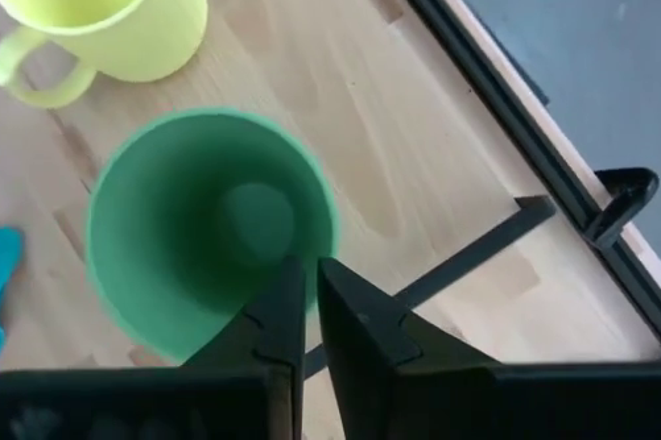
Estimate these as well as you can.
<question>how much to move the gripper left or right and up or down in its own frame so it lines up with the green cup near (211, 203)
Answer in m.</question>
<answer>0.046 m left, then 0.023 m down.</answer>
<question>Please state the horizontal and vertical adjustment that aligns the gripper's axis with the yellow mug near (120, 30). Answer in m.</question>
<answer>0.081 m left, then 0.061 m up.</answer>
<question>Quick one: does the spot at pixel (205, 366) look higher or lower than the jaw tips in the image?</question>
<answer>Lower.</answer>
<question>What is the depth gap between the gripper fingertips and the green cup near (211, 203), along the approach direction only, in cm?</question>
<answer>About 11.5 cm.</answer>
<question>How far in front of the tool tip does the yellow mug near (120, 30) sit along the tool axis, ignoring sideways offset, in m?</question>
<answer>About 0.109 m.</answer>
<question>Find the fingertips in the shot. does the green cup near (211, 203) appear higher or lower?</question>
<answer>Higher.</answer>
